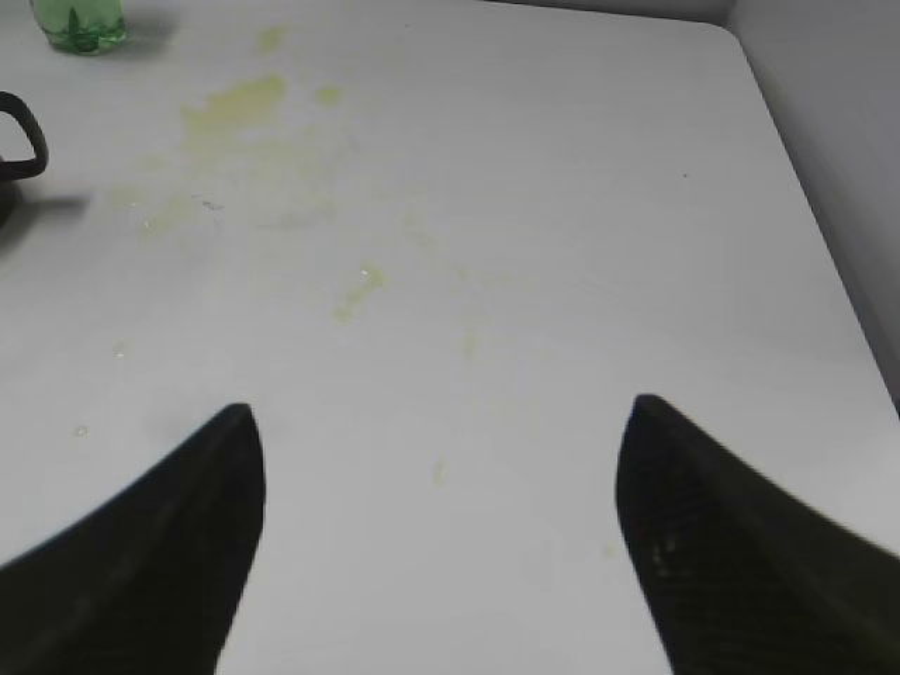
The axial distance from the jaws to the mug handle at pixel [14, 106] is 30 centimetres.
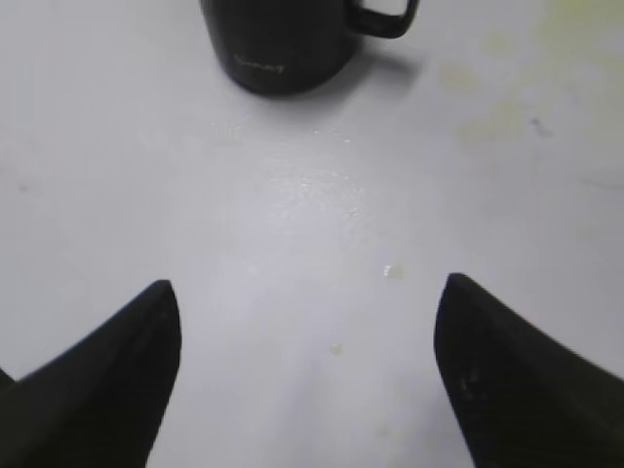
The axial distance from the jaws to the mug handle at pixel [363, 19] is 16 centimetres.
